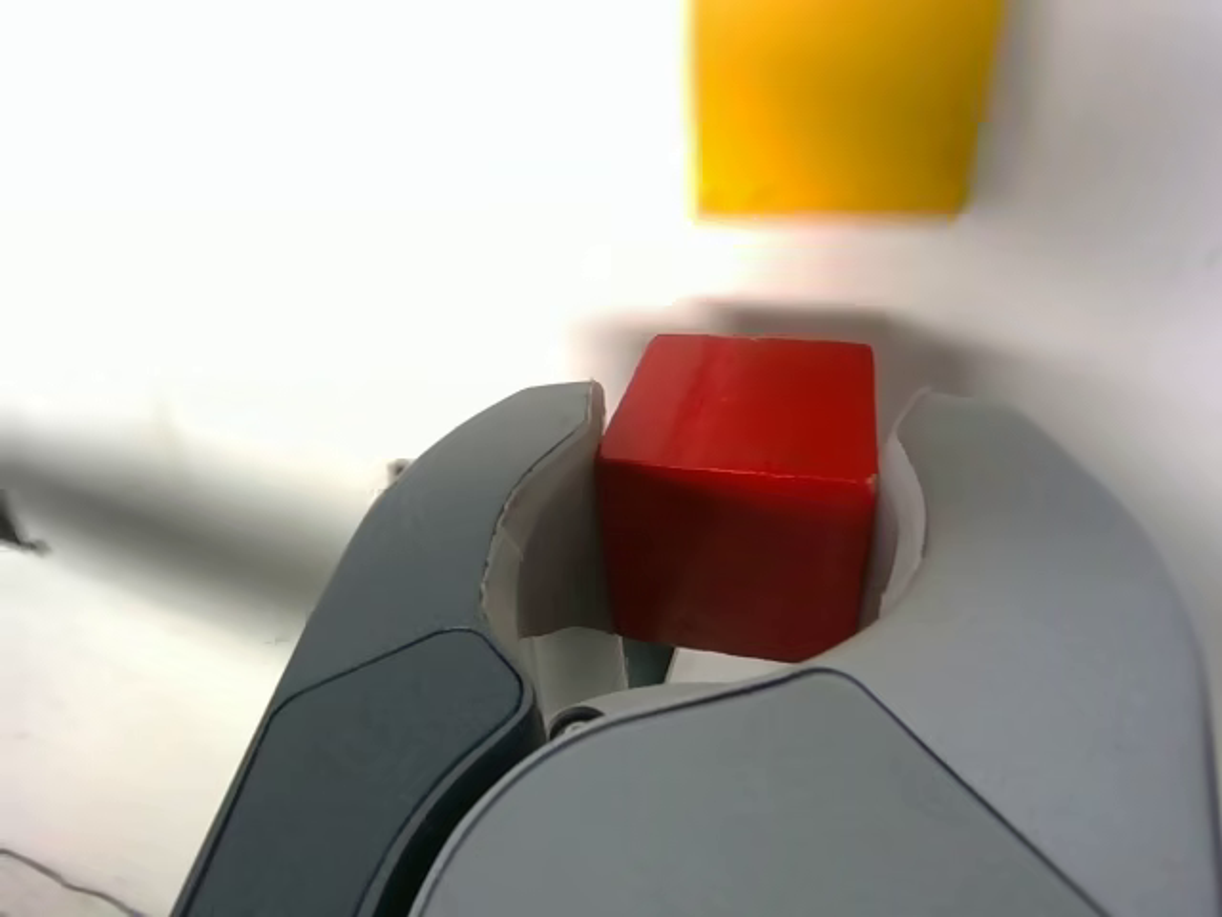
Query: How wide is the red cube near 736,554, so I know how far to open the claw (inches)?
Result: My estimate is 1.5 inches.
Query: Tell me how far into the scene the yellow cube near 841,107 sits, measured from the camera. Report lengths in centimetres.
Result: It's about 10.2 centimetres away.
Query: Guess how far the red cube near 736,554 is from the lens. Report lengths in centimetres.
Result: Estimated at 10.9 centimetres.
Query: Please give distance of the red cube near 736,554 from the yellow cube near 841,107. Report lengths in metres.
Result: They're about 0.064 metres apart.
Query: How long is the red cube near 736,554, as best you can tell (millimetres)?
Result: About 54 millimetres.
